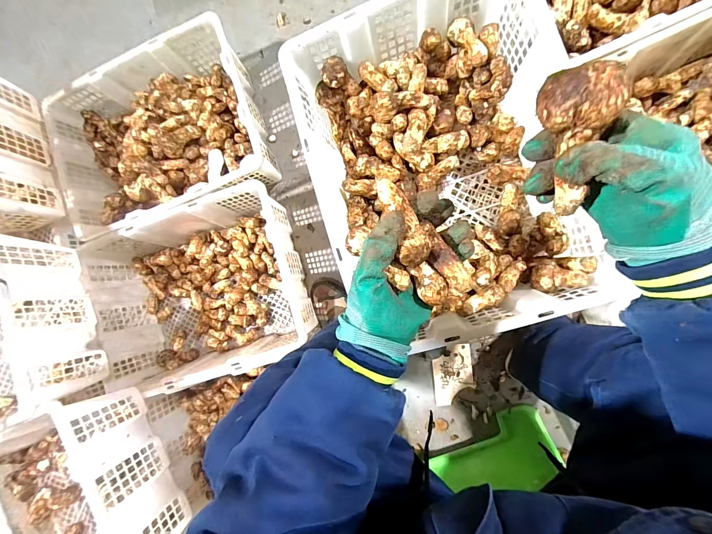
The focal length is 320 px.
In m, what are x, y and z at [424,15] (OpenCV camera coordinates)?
(0.099, -0.360, 0.455)

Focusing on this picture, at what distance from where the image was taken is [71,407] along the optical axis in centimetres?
56.0

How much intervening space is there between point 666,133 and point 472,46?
0.346 m

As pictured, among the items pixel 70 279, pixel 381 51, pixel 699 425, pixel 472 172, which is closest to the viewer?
pixel 699 425

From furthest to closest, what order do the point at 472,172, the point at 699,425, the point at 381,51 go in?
1. the point at 472,172
2. the point at 381,51
3. the point at 699,425

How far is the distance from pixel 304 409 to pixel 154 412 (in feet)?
2.363

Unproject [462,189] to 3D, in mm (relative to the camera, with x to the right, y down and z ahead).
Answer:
(194, -139, 569)

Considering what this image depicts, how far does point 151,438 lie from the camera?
670 millimetres

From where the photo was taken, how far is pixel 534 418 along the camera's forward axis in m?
0.664

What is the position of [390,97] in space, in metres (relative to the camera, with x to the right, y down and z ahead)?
(0.052, -0.250, 0.469)

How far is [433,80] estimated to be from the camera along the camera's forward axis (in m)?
0.506

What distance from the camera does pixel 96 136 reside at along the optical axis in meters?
0.774

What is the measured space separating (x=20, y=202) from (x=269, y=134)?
503mm

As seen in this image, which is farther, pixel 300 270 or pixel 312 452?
pixel 300 270

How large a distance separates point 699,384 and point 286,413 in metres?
0.301

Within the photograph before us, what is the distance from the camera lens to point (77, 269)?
703 mm

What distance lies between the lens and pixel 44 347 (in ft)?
2.042

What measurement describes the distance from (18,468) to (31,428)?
0.208 m

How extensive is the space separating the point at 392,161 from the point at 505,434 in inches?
22.46

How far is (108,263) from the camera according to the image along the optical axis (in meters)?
0.775

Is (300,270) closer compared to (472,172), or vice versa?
(472,172)

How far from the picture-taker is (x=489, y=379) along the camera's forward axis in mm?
701

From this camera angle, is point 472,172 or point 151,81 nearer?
point 472,172
